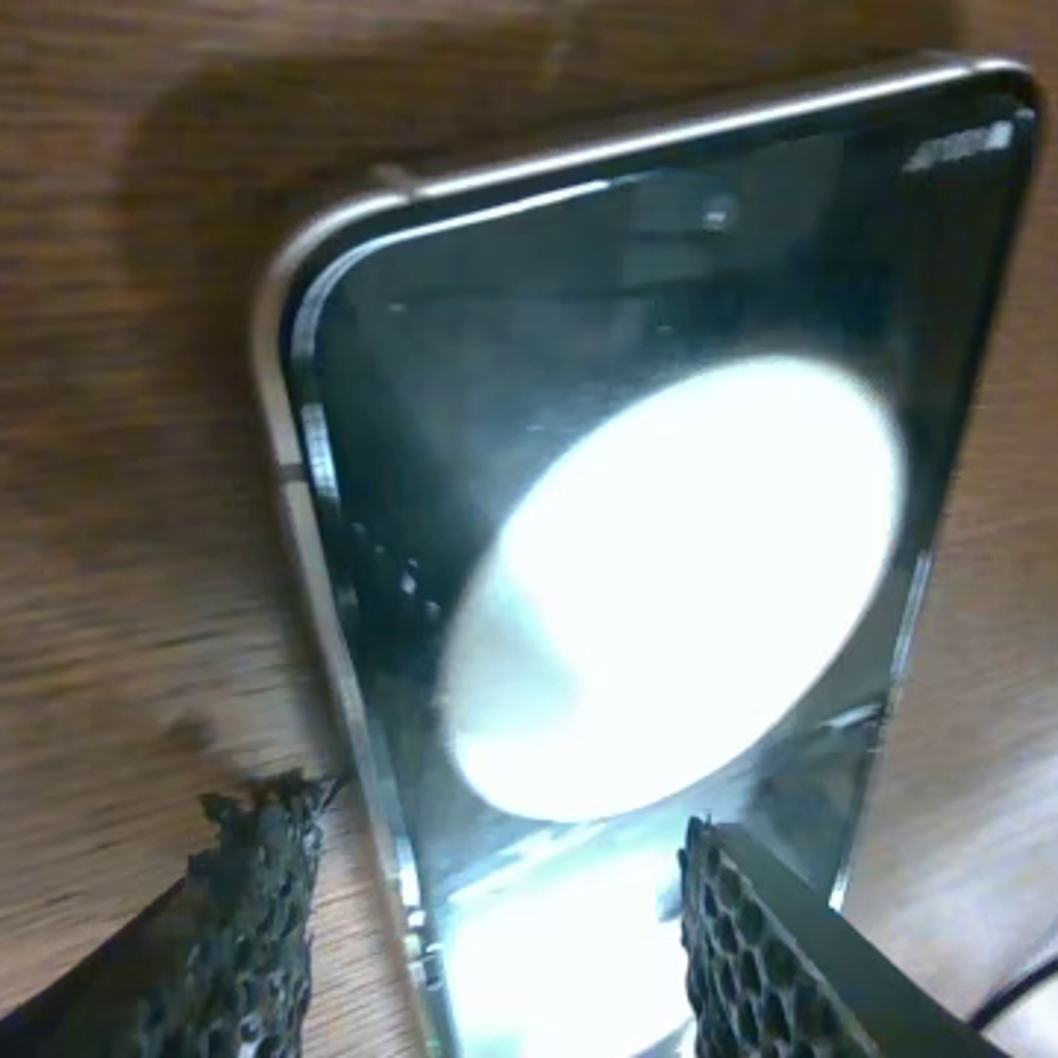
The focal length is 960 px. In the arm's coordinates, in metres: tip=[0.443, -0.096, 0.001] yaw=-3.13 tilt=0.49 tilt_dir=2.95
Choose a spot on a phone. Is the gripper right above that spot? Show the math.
Phone: pixel (621, 336)
Spot straight below the gripper: (485, 834)
Error right in the image ~ 0.010 m
Error up in the image ~ 0.053 m
Image right, in the arm's axes = (cos(yaw), sin(yaw)) = (cos(-3.13), sin(-3.13)) = (-1.000, -0.012)
Image up, in the arm's axes = (-sin(yaw), cos(yaw)) = (0.012, -1.000)
Move = error right * image right + error up * image up = 0.010 * (-1.000, -0.012) + 0.053 * (0.012, -1.000) = (-0.009, -0.053) m
New position = tip + move = (0.443, -0.096) + (-0.009, -0.053) = (0.434, -0.149) m
Distance to move = sqrt((-0.009)**2 + (-0.053)**2) = 0.054 m
Lined up (within 0.02 m)? 0.054 >= 0.02, so no
